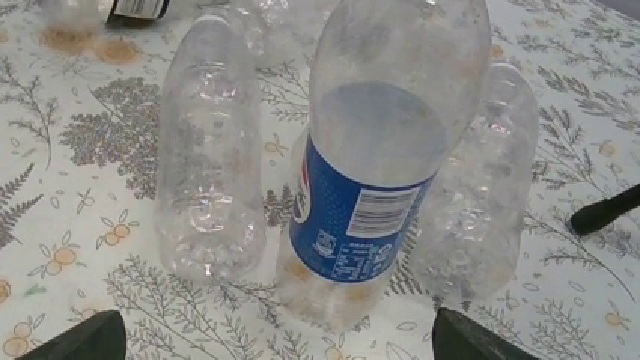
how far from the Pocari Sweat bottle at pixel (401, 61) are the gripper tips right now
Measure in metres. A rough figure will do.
0.09 meters
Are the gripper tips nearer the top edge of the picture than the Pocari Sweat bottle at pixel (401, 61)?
no
